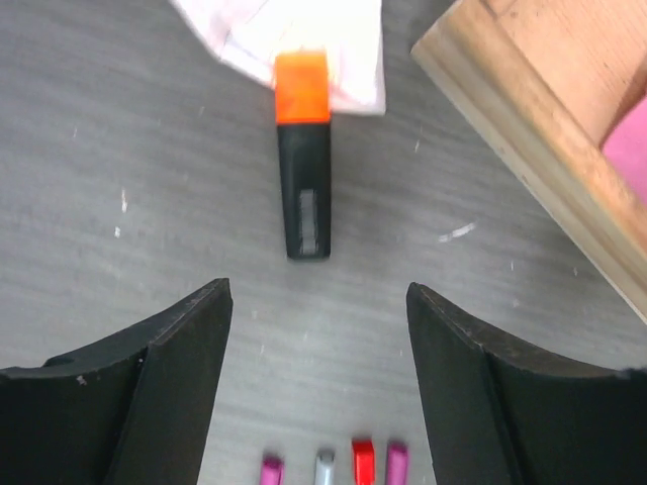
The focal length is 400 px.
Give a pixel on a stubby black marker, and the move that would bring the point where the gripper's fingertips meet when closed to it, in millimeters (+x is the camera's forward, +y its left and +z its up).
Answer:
(305, 197), offset (57, 7, 41)

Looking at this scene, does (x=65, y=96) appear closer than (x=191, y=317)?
No

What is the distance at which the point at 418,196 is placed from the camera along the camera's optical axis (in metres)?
0.23

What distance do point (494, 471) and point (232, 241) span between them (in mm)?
172

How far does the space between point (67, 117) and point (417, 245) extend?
0.652 feet

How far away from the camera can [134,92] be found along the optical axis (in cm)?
20.0

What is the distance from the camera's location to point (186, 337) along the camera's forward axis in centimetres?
9.9

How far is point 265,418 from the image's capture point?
0.24 m

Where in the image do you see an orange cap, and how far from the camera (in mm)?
(300, 87), 196 mm

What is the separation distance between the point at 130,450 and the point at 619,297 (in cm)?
28.8

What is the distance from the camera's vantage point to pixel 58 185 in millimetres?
205

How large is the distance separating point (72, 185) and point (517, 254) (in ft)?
0.83

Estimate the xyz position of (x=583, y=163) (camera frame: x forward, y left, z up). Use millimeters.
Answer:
(177, -117, 37)

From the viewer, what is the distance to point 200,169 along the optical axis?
0.691 ft

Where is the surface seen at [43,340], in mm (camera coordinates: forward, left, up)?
(220, 157, -54)

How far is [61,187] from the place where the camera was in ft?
0.67

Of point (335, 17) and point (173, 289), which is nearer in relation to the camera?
point (335, 17)

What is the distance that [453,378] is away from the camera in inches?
3.76

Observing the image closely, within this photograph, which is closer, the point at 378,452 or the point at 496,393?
the point at 496,393
